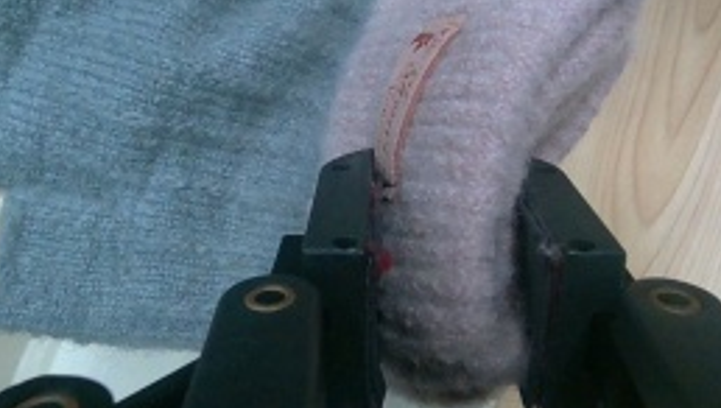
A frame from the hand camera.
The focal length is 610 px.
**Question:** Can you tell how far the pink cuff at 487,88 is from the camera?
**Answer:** Close to 94 mm.

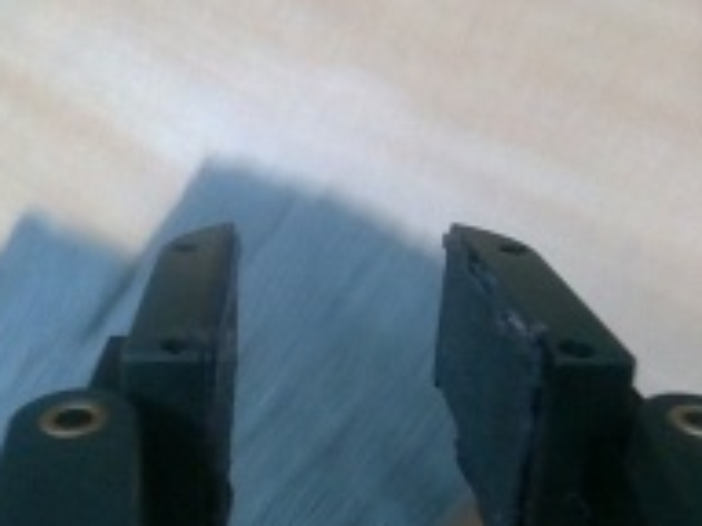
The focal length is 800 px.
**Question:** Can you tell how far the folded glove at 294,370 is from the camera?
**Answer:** Close to 162 mm.

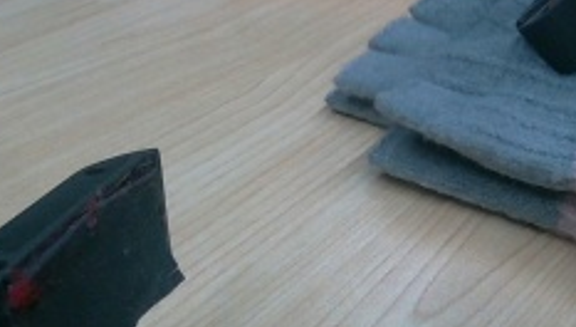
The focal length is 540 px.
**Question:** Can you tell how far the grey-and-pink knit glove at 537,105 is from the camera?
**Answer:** Close to 163 mm.

